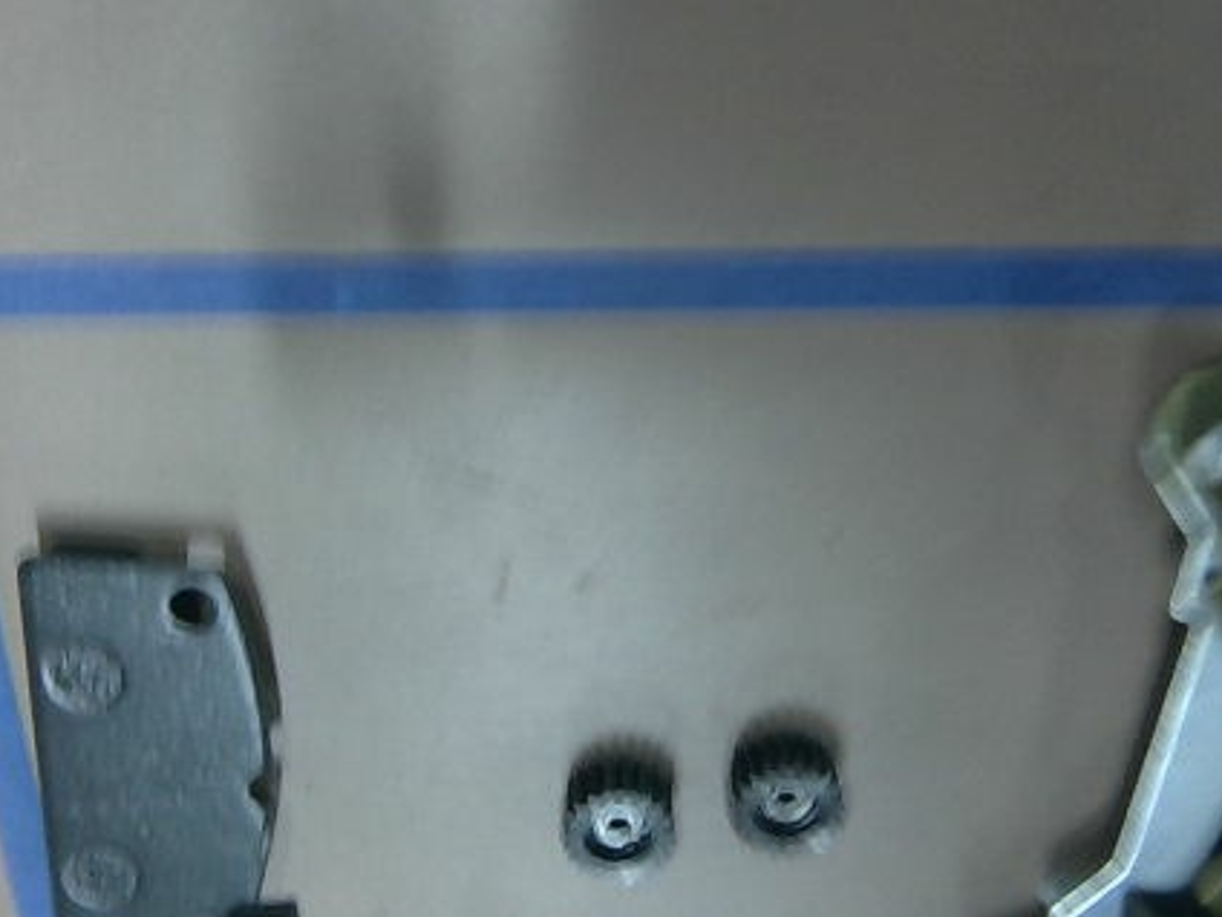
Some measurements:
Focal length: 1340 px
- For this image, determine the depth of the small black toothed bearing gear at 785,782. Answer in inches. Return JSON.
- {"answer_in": 9.5}
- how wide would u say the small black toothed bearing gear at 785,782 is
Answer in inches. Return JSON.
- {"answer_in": 0.8}
